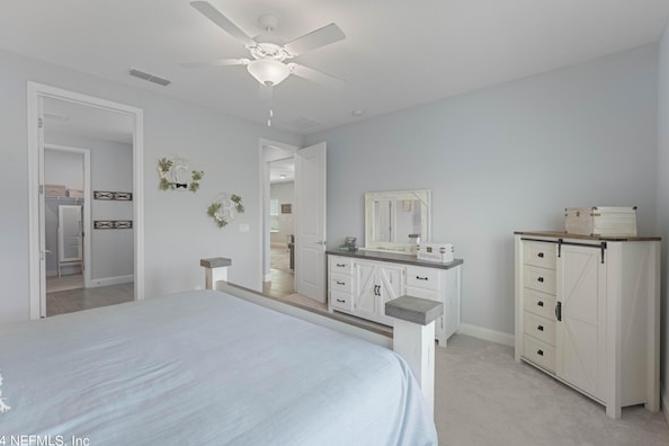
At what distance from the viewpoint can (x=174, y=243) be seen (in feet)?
11.1

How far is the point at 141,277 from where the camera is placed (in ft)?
10.2

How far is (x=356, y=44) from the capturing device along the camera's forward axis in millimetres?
2326

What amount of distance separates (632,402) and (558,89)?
2477 mm

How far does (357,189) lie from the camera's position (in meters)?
4.32

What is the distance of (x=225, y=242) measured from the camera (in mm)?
3867

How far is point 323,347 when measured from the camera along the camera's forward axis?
1274 millimetres

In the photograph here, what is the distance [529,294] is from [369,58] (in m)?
2.40

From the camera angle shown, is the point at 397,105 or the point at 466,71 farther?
the point at 397,105

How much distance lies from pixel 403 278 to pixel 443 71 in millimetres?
2053

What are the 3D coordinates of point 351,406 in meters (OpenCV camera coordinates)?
(0.05, 0.57, 0.95)

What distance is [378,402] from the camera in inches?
40.8

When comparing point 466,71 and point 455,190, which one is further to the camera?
point 455,190

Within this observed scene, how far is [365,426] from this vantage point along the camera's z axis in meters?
0.96

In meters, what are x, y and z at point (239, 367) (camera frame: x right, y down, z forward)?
(-0.35, 0.53, 1.11)

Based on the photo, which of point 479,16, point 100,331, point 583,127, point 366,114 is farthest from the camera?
point 366,114

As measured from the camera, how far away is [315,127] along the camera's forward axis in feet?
14.9

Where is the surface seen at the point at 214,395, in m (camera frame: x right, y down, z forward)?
(-0.38, 0.54, 0.94)

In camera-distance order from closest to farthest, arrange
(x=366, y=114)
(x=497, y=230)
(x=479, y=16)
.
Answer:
(x=479, y=16) < (x=497, y=230) < (x=366, y=114)

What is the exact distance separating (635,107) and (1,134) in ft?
16.5

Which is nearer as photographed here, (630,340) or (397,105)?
(630,340)

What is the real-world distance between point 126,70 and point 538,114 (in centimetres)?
380

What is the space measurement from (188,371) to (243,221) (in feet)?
10.2
